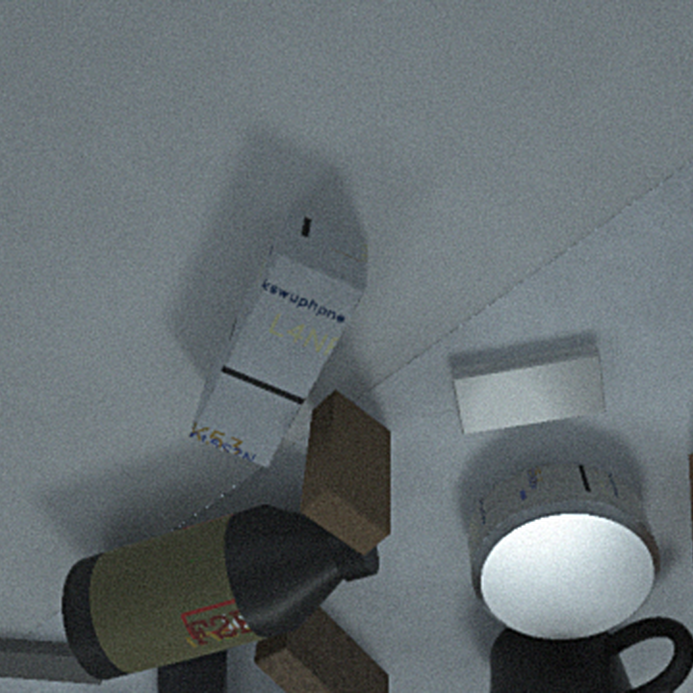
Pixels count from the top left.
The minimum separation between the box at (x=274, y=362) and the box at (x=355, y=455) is 1.3 centimetres.
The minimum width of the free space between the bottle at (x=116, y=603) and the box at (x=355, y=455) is 1.6 centimetres.
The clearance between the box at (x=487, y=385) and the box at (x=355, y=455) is 3.2 centimetres.
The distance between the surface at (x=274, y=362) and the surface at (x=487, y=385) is 9.7 centimetres.
